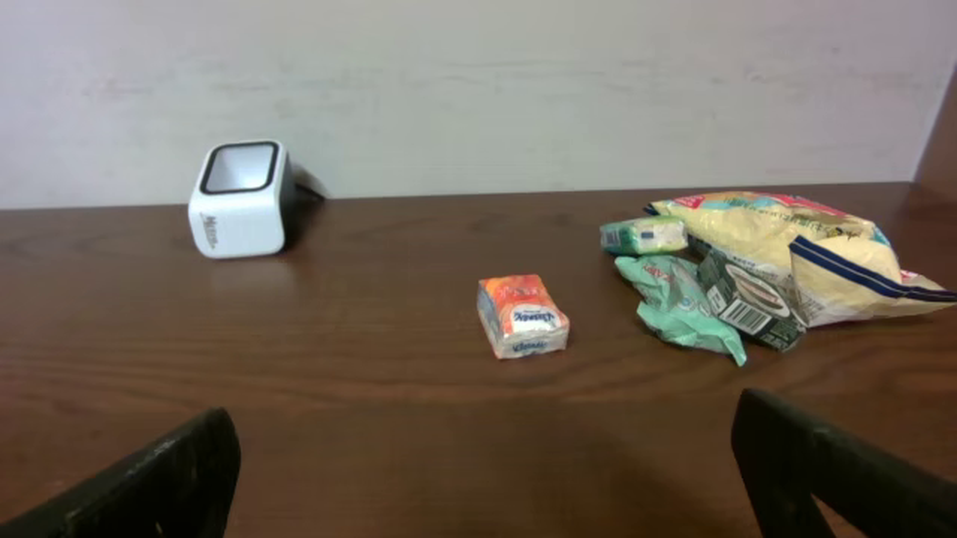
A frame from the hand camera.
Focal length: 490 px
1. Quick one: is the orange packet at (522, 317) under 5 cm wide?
No
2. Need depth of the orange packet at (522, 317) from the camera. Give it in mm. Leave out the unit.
354
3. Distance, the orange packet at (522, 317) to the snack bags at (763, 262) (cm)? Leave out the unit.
20.8
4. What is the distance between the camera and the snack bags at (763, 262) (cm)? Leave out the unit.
39.2
